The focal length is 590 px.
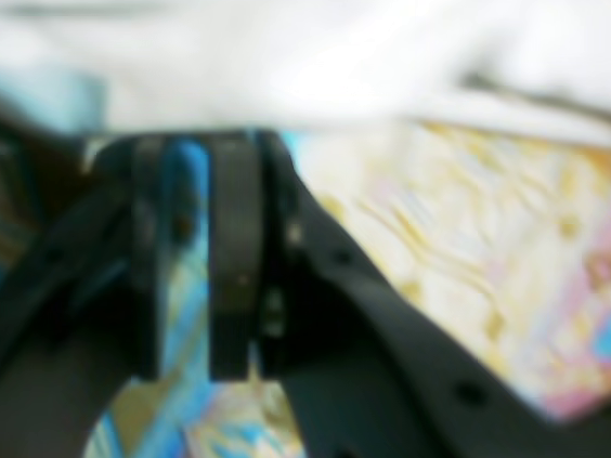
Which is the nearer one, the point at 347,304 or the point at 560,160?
the point at 347,304

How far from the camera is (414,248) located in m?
0.154

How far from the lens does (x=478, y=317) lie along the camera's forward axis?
170 millimetres

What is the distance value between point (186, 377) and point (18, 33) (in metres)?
0.080

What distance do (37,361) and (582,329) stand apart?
0.538 ft

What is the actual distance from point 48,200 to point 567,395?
162 mm

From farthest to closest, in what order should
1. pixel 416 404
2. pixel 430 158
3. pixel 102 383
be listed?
1. pixel 430 158
2. pixel 102 383
3. pixel 416 404

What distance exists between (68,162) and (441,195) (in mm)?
92

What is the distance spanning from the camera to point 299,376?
3.80 inches

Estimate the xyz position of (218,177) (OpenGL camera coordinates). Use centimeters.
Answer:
(-1.5, 0.9, -9.8)

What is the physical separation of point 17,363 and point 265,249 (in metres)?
0.043

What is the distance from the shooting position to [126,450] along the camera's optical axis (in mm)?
129

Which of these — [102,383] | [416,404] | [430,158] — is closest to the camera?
[416,404]

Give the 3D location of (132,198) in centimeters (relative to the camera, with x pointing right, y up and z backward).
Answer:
(-2.8, 0.5, -9.3)

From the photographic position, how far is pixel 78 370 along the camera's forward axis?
0.082 m

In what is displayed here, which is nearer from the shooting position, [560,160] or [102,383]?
[102,383]

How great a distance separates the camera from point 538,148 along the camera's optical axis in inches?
6.44

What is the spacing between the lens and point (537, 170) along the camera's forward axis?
0.166 m

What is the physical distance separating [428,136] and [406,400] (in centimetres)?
9.1

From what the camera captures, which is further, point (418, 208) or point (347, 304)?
point (418, 208)

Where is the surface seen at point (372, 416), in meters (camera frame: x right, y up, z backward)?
(0.008, -0.023, -0.075)

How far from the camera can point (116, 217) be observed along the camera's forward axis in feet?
0.292

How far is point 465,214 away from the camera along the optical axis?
15.9cm
